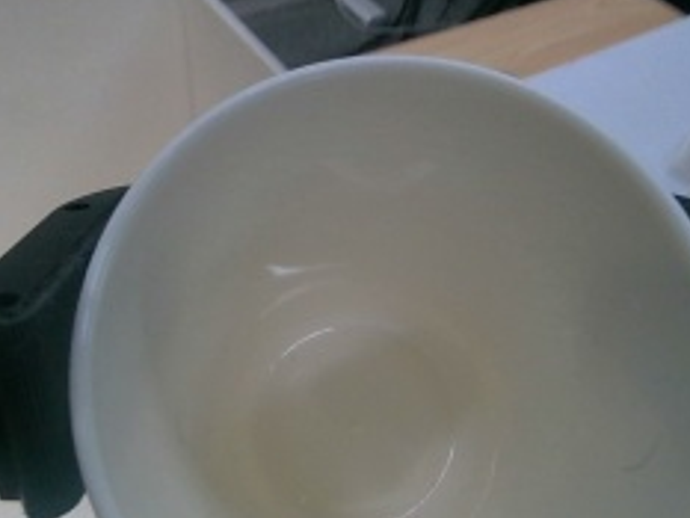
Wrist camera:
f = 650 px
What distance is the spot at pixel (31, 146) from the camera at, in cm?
25.8
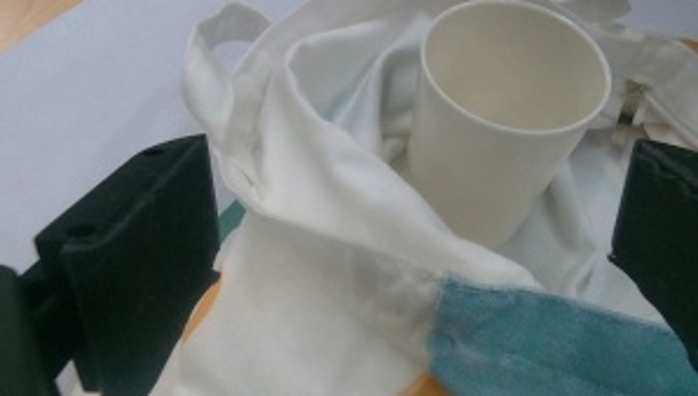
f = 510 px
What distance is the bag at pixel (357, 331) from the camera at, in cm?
18.1
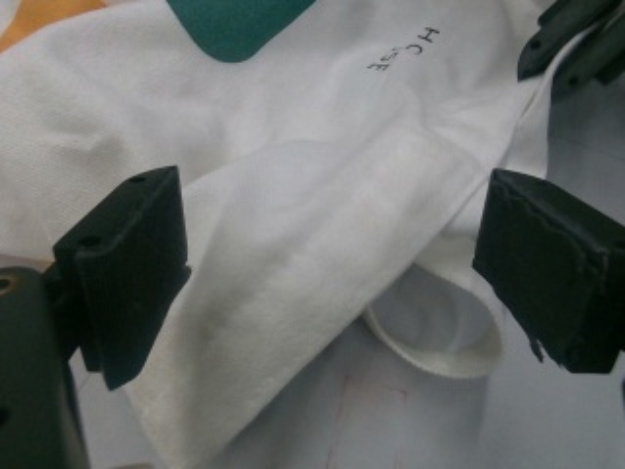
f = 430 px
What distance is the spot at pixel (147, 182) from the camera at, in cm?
9.6
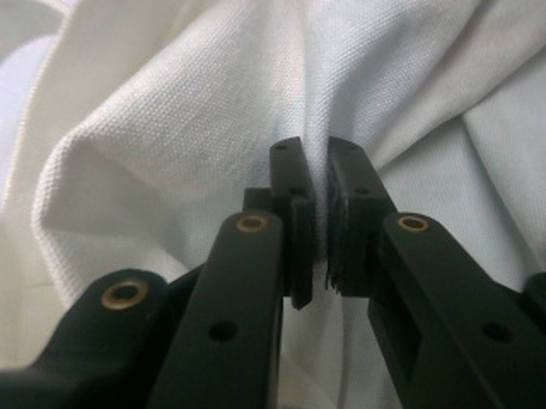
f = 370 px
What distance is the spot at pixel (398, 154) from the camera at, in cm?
11.4
